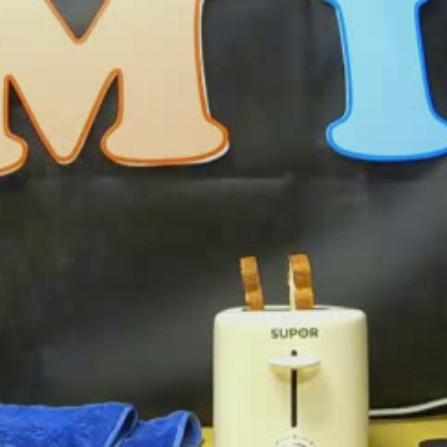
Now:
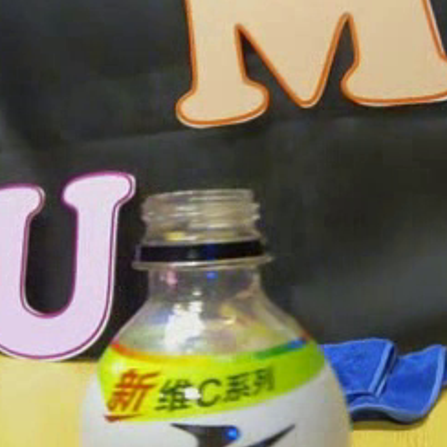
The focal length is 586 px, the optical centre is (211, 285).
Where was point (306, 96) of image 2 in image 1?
[65, 152]
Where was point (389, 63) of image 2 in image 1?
[151, 122]
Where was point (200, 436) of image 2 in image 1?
out of view
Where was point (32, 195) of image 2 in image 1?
out of view
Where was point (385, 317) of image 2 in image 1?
[130, 380]
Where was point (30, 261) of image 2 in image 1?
out of view
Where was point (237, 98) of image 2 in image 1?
out of view
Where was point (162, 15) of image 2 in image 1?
out of view
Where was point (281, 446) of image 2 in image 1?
out of view
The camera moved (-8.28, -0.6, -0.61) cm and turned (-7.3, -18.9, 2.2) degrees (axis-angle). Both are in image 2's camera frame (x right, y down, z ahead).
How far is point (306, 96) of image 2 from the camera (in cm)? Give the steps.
In image 1: (65, 152)
Lens distortion: too large to triangulate
Depth by eye ≈ 73.9 cm
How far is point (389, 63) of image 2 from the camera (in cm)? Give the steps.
In image 1: (151, 122)
Lens distortion: too large to triangulate
Depth by eye ≈ 68.6 cm
